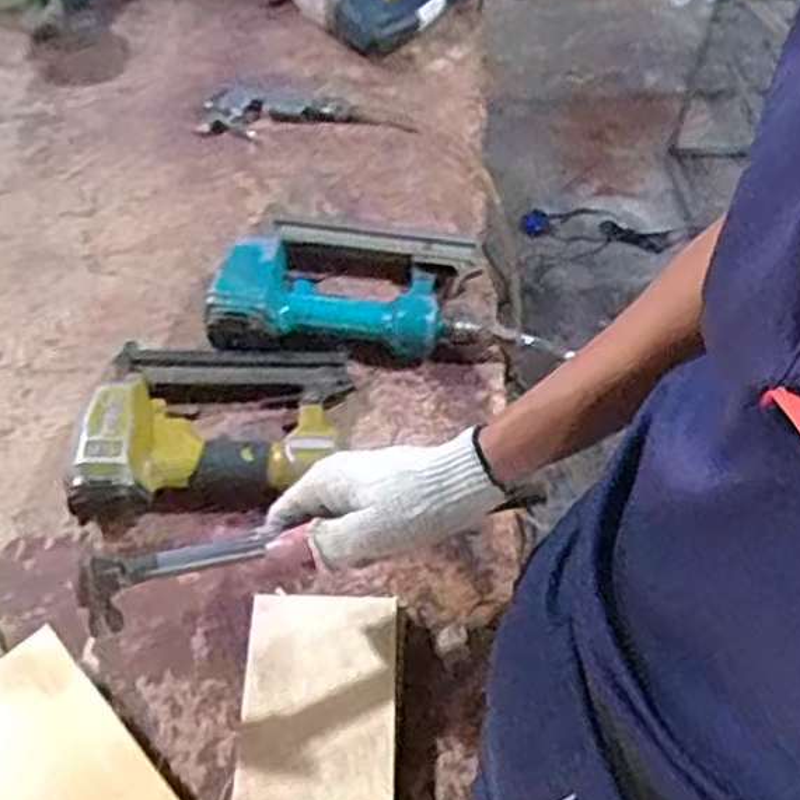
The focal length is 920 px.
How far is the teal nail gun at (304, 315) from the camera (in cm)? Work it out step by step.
Edge pixels: (204, 296), (443, 317)
Real span across the line of sight ≈ 20.7 cm
Apparent span = √((443 - 204)² + (317 - 296)²) = 240 px
Distance from the camera = focal length × real span / apparent span = 920 × 20.7 / 240 = 79.3 cm
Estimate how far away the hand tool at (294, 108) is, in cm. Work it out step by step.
Edge pixels: (195, 131), (410, 124)
Real span across the line of sight ≈ 22.4 cm
Apparent span = √((410 - 195)² + (131 - 124)²) = 215 px
Distance from the camera = focal length × real span / apparent span = 920 × 22.4 / 215 = 95.9 cm
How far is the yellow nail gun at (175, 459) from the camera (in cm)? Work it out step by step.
Edge pixels: (76, 432), (340, 443)
Real span across the line of sight ≈ 20.4 cm
Apparent span = √((340 - 76)² + (443 - 432)²) = 264 px
Distance from the camera = focal length × real span / apparent span = 920 × 20.4 / 264 = 71.1 cm
